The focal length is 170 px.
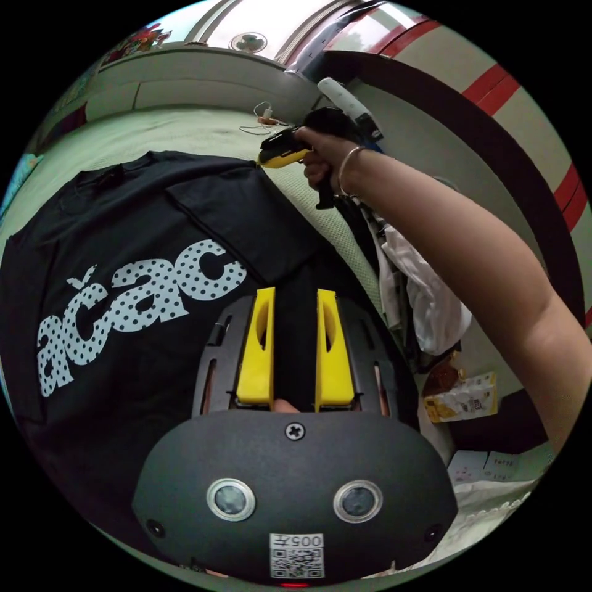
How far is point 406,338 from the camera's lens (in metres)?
0.325

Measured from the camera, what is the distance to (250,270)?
0.264 m

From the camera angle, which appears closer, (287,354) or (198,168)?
(287,354)

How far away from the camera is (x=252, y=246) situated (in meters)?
0.282

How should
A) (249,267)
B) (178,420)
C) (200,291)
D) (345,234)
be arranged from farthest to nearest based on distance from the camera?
(345,234) > (249,267) > (200,291) > (178,420)

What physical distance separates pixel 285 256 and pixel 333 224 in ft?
0.613

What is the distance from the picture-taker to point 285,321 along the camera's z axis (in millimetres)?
255

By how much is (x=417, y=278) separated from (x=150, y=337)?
0.428m

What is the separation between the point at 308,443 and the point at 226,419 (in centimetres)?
2.9

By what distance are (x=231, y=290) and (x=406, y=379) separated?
37.1 centimetres

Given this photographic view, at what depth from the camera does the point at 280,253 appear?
300 millimetres

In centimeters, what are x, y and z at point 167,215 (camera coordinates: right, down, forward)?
(-23.3, -14.9, 22.9)

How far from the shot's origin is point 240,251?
269 millimetres

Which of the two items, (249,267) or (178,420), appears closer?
(178,420)

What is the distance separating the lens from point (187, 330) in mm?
190

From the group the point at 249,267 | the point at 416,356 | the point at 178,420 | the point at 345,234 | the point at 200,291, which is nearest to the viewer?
the point at 178,420

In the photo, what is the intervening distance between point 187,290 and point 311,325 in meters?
0.190

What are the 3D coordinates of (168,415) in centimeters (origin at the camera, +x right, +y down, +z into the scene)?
(-15.2, 13.3, 13.8)

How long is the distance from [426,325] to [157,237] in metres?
0.492

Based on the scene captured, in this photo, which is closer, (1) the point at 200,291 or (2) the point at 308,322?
(1) the point at 200,291

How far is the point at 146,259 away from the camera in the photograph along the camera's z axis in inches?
7.49

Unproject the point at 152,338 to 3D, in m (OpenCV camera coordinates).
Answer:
(-0.180, 0.046, 0.163)

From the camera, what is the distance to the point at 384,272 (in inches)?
14.09
